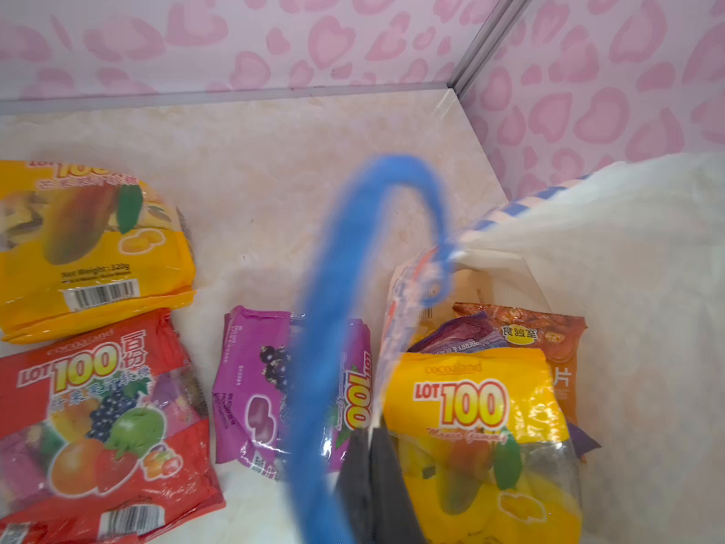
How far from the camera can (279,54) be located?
43.2 cm

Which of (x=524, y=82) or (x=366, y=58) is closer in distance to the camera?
(x=366, y=58)

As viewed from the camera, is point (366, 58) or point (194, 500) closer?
point (194, 500)

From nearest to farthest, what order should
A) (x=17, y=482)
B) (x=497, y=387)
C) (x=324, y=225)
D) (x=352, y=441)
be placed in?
(x=352, y=441)
(x=497, y=387)
(x=17, y=482)
(x=324, y=225)

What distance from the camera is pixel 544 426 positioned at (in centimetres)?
13.6

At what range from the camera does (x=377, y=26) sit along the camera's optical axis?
1.483 feet

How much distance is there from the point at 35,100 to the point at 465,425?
1.785 feet

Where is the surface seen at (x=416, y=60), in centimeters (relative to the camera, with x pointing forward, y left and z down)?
(53.9, -9.6, -35.2)

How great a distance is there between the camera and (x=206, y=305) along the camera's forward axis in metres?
0.341

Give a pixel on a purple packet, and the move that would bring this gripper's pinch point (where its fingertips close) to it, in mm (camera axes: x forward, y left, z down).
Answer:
[263,391], offset (178, 88, 48)

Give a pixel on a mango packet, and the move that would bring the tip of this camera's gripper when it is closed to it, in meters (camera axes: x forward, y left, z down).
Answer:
(84, 254), offset (0.159, 0.227, -0.064)

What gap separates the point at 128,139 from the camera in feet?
1.202

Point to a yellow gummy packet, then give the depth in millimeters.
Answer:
(475,424), 144 millimeters

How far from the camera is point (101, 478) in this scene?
0.235m

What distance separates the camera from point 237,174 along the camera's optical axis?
0.398 metres

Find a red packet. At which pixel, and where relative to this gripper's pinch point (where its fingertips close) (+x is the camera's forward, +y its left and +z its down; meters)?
(84,424), offset (0.147, 0.217, 0.060)

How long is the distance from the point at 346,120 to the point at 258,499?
477 millimetres

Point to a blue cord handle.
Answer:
[344,282]

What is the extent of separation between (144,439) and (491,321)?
0.285 m

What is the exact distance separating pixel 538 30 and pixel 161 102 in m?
0.574

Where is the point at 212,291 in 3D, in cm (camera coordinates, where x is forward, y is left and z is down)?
(34.7, 16.9, 2.0)

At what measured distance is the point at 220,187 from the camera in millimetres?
386

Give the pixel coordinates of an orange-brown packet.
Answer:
(551, 339)
